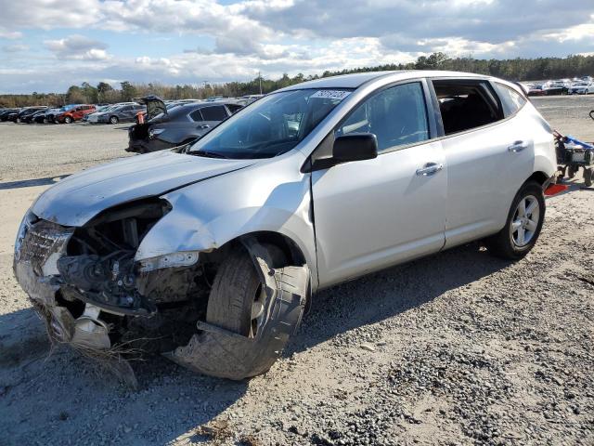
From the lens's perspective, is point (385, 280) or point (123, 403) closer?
point (123, 403)

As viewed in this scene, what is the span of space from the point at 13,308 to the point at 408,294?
339cm

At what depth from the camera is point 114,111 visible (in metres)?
39.3

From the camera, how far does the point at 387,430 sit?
111 inches

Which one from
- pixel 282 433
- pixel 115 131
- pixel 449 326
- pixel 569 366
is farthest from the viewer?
pixel 115 131

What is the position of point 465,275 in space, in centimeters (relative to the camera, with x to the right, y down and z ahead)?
(159, 50, 495)

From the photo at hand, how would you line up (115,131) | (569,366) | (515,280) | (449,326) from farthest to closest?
1. (115,131)
2. (515,280)
3. (449,326)
4. (569,366)

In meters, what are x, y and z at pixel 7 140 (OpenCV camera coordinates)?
(-14.68, -4.17, 26.62)

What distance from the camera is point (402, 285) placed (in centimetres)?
473

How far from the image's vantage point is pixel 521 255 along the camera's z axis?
17.1 feet

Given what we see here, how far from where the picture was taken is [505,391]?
311cm

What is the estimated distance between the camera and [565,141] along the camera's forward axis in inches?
316

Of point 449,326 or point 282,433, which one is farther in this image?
point 449,326

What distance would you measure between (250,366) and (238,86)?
75.2m

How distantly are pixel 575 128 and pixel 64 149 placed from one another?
61.7 feet

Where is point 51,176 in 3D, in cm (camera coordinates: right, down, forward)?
(-602, -115, 1285)

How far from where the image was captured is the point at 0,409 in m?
3.16

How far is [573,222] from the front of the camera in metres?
6.38

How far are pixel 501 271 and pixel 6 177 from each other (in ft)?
40.4

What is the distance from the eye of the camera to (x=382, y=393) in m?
3.15

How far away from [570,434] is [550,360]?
76cm

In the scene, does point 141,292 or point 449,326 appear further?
point 449,326

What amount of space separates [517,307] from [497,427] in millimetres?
1657
